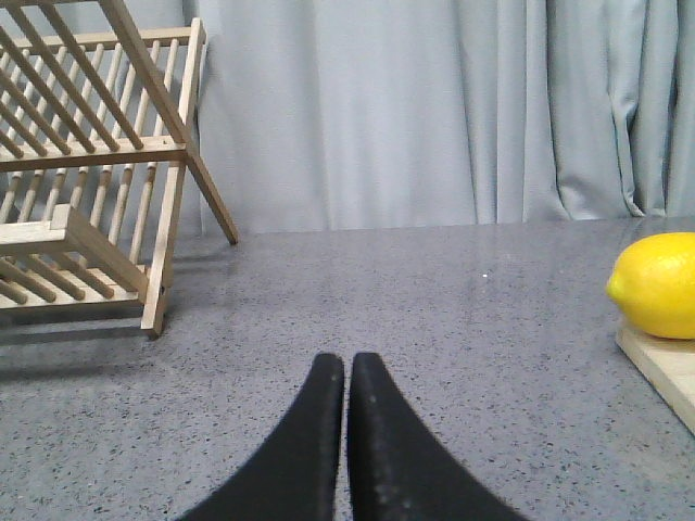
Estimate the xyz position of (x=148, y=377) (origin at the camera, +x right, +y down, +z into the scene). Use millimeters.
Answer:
(-140, 97, 377)

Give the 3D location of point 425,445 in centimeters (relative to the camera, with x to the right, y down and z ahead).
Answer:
(1.1, 2.8, 7.4)

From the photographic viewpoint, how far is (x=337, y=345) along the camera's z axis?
0.399 metres

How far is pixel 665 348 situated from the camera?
319 mm

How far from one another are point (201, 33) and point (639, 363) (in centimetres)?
57.0

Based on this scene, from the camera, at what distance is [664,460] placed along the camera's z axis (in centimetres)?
25.7

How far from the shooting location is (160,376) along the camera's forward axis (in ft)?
1.237

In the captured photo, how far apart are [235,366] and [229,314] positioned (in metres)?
0.099

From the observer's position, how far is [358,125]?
2.289ft

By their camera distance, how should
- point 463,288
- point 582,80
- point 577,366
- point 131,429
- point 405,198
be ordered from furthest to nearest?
1. point 405,198
2. point 582,80
3. point 463,288
4. point 577,366
5. point 131,429

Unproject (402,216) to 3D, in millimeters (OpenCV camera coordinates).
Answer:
(73, -30, 722)

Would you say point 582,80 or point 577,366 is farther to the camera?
point 582,80

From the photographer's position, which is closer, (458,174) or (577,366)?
(577,366)

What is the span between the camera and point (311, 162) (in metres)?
0.712

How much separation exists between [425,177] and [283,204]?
0.634 feet

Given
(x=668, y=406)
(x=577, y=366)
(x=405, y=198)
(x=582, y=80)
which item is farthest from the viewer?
(x=405, y=198)

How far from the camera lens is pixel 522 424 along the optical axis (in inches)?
11.48

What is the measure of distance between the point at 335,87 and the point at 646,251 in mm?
462

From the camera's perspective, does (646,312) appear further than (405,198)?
No

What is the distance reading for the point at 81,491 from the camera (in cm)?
26.9

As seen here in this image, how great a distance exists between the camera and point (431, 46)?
0.651 m

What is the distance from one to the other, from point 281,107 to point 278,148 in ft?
0.170

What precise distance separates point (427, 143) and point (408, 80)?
0.081 metres
